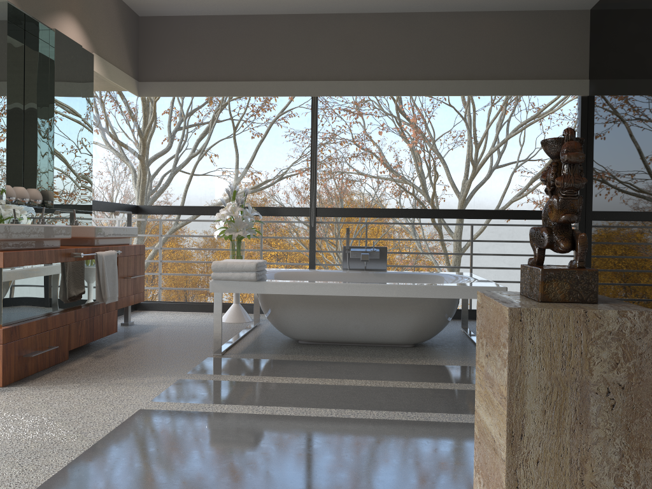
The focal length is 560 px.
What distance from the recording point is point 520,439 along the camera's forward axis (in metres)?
1.11

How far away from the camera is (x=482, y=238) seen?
7.22 m

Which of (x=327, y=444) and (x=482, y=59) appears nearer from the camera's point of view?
(x=327, y=444)

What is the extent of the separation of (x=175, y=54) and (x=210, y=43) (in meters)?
0.38

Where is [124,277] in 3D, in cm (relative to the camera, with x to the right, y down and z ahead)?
(-157, 30, 439)

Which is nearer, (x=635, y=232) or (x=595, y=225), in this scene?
(x=635, y=232)

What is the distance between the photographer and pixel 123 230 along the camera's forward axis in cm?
450

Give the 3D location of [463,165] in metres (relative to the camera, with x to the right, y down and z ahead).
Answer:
(1.78, -0.94, 7.29)

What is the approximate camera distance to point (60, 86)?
4260mm

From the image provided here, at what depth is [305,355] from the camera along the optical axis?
12.5 ft

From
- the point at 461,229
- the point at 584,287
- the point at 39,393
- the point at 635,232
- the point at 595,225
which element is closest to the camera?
the point at 584,287

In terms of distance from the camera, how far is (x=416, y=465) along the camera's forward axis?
2040 millimetres

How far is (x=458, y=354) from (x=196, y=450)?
90.0 inches

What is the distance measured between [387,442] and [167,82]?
4.59 metres

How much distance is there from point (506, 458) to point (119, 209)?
4.91m

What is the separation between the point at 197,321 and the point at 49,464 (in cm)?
316

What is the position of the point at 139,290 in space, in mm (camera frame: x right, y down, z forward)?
(-1546, 429, 4670)

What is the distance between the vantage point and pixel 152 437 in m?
2.27

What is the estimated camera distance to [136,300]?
4623mm

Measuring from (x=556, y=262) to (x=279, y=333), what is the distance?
4274 millimetres

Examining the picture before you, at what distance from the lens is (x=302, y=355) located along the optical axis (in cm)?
382

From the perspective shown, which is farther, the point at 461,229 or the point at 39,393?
the point at 461,229

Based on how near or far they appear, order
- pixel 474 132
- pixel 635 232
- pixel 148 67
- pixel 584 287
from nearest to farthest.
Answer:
pixel 584 287 → pixel 635 232 → pixel 148 67 → pixel 474 132
